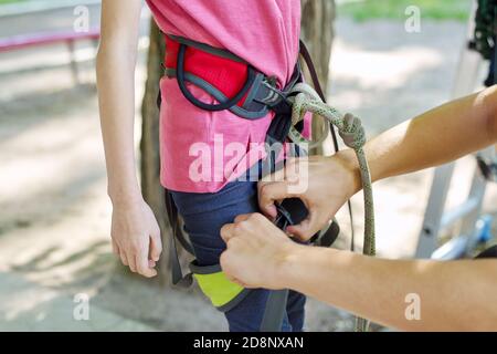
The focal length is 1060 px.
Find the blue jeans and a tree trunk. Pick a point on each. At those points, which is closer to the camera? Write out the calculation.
Blue jeans: at (213, 246), depth ≈ 141.5 cm
Tree trunk: at (154, 145), depth ≈ 228.8 cm
Compare the depths: 141.5 < 228.8
Answer: blue jeans
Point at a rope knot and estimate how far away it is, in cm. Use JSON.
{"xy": [352, 132], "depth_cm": 129.8}
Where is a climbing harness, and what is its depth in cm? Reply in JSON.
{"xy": [282, 129], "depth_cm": 141.6}
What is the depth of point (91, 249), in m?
2.651
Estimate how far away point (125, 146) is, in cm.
130.4
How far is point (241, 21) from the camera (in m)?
1.343
